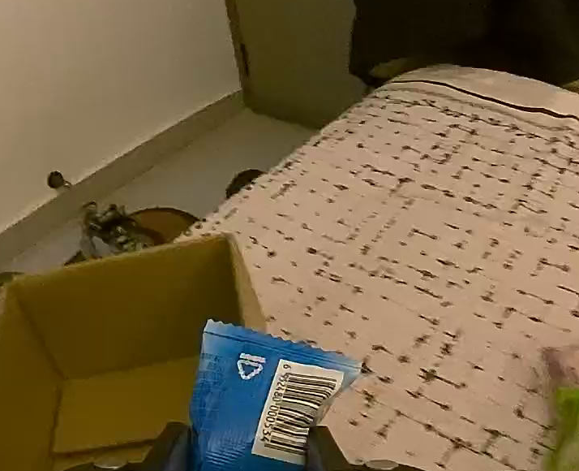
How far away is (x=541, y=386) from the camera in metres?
0.35

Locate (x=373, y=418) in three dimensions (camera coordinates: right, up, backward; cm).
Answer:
(5.2, -11.0, -35.6)

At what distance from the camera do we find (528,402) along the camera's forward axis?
0.34 metres

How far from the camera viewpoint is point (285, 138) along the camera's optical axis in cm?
162.8

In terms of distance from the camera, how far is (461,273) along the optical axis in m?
0.44

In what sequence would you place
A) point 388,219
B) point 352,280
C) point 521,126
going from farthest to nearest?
1. point 521,126
2. point 388,219
3. point 352,280

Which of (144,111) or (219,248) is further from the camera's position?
(144,111)

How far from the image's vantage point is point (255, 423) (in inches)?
4.81

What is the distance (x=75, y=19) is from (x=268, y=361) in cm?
138.9

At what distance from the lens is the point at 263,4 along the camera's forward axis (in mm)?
1559

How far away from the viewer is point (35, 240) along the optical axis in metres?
1.37

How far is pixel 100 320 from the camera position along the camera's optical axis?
0.38 metres

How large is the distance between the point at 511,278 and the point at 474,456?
158mm

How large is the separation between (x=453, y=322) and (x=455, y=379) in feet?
0.16

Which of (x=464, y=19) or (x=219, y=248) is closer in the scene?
(x=219, y=248)

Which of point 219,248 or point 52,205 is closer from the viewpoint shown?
point 219,248

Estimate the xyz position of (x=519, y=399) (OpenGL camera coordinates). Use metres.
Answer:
(0.144, -0.098, -0.349)

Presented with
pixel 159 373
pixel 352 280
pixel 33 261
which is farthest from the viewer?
pixel 33 261

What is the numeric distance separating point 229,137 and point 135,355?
1318 mm

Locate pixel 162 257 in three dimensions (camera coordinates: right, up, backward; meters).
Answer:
(-0.076, -0.013, -0.358)

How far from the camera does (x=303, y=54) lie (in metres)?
1.56

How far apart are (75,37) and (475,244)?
1176 mm

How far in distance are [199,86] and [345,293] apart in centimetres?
132.9
